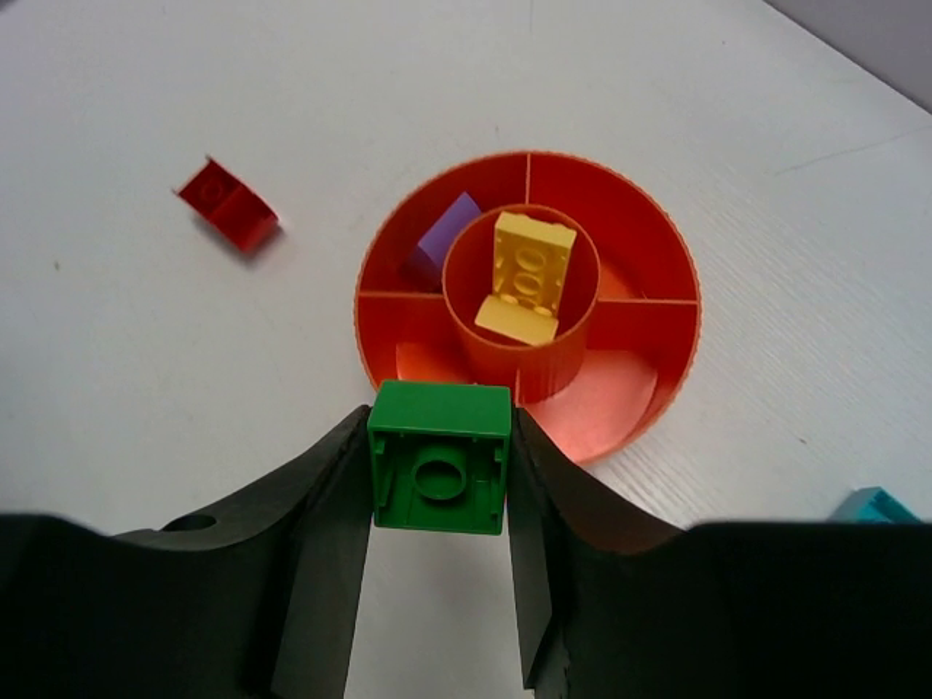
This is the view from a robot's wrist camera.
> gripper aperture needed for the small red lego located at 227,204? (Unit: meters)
0.031
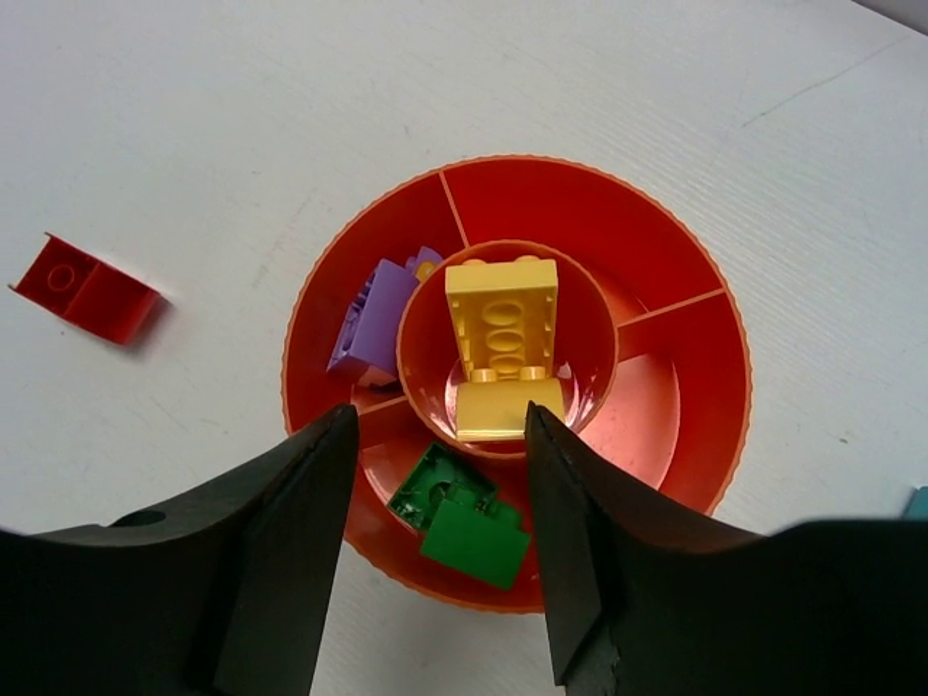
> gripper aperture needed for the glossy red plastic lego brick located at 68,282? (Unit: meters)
0.032
